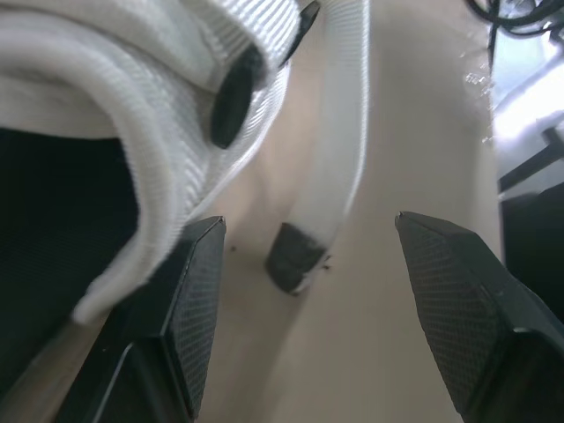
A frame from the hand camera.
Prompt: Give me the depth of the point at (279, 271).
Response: 4.9 in

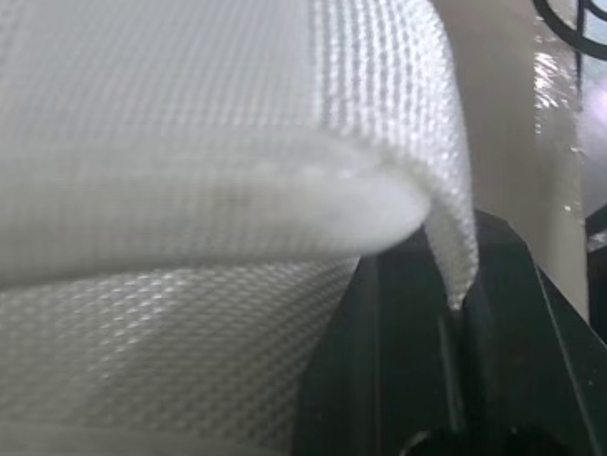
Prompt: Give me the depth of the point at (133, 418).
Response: 3.0 in

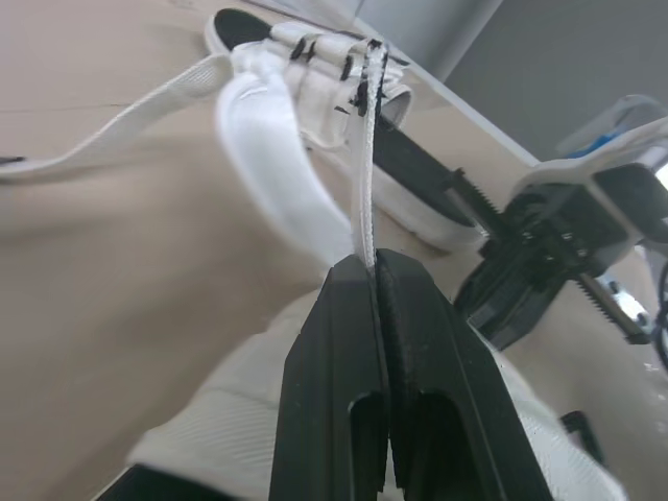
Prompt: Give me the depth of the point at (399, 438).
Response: 2.4 in

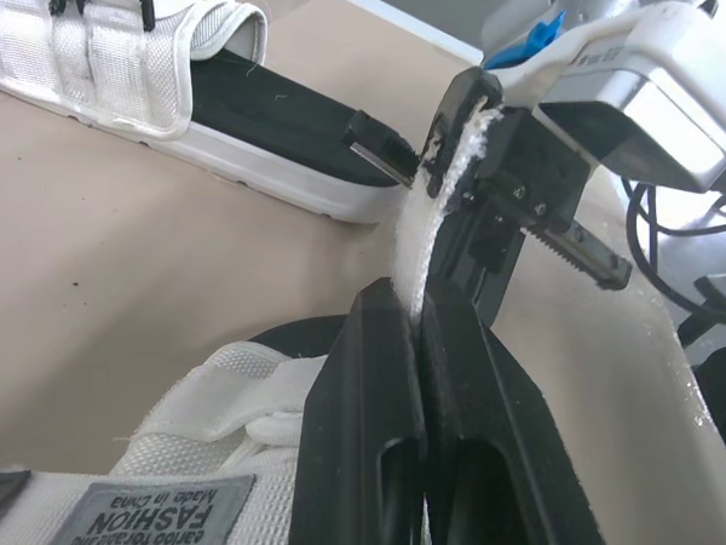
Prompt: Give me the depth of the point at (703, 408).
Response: 10.3 in

